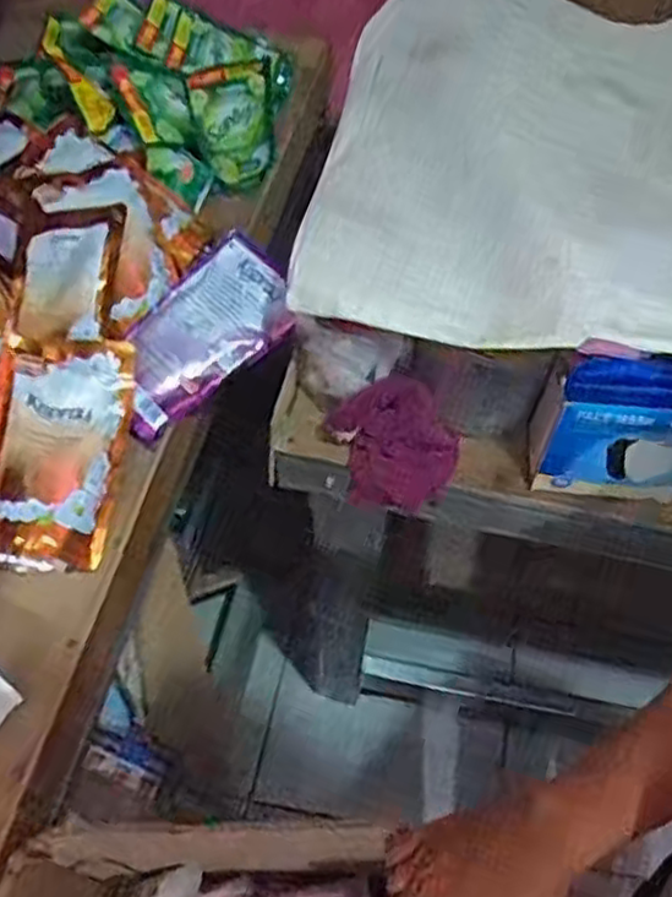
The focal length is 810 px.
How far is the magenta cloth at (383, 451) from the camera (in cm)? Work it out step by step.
Edges: (354, 393), (420, 509)
Real size ≈ 11.8 cm
Apparent size = √((420 − 354)² + (509 − 393)²) = 133 px
Depth = focal length × real size ÷ apparent size = 810 × 11.8 ÷ 133 = 71.9 cm
